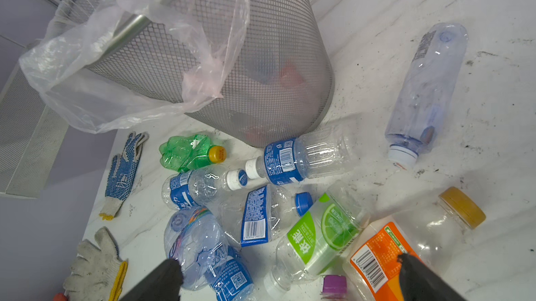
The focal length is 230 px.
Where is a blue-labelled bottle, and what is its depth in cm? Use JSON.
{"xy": [414, 127], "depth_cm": 27.0}
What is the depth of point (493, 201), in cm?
25.4
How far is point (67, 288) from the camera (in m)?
0.532
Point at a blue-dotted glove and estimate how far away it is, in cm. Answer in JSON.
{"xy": [124, 161], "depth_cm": 60.6}
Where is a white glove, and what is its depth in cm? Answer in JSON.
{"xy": [94, 282], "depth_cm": 49.8}
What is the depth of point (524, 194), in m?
0.244
